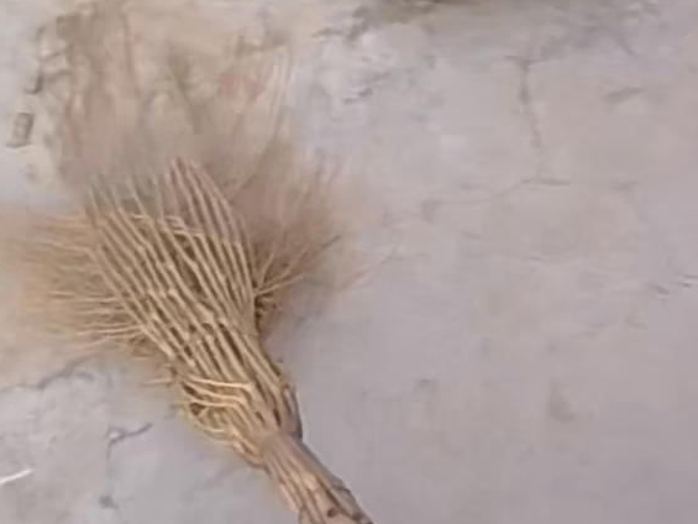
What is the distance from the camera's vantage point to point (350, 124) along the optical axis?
145.7cm

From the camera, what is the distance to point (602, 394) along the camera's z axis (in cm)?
129.2

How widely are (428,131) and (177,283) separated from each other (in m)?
0.501

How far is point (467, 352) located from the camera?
52.51 inches

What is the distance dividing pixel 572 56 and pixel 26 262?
2.942ft

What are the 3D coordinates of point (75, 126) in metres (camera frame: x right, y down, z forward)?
(-0.425, -0.208, 1.460)

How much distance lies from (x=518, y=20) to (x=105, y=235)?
759 mm

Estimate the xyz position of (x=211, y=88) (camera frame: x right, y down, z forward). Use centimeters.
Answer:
(-21.7, -27.1, 149.0)

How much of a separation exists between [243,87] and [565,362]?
65.6 centimetres

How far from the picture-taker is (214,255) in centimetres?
120.5

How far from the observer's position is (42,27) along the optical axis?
59.77 inches

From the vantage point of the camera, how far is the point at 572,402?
1.286 m

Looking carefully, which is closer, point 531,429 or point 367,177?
point 531,429

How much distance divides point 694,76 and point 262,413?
1002 millimetres

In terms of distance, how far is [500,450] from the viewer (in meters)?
1.282

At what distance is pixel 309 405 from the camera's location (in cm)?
131.8

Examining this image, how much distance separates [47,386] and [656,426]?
853mm

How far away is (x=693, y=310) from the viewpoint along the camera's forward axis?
1338 millimetres

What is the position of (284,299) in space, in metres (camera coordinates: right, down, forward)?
(-0.094, 0.056, 1.351)

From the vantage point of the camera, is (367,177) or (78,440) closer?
(78,440)
